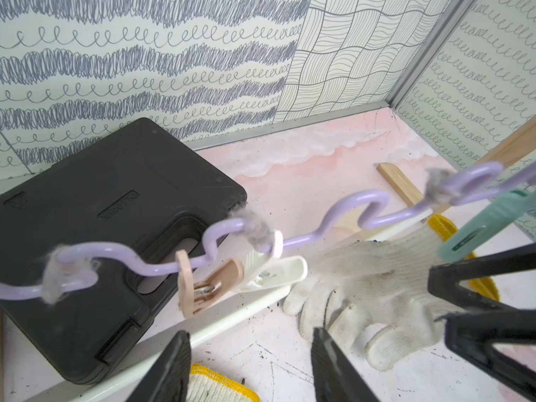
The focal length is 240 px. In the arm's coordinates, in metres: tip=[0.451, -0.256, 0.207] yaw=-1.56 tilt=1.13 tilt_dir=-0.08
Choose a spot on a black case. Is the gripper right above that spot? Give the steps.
Black case: at (136, 191)
Spot straight below the gripper: (219, 379)
Error right in the picture ≈ -0.106 m
Error up in the picture ≈ 0.156 m
Picture right, in the arm's axes = (cos(yaw), sin(yaw)) = (cos(-1.56), sin(-1.56)) = (0.011, -1.000)
Picture up, in the arm's axes = (-sin(yaw), cos(yaw)) = (1.000, 0.011)
Move = error right × picture right + error up × picture up = -0.106 × (0.011, -1.000) + 0.156 × (1.000, 0.011) = (0.155, 0.108) m
Goal = tip + move = (0.451, -0.256) + (0.155, 0.108) = (0.606, -0.148) m
Length of the move = √(0.155² + 0.108²) = 0.189 m
Lined up (within 0.02 m)? 0.189 ≥ 0.02, so no
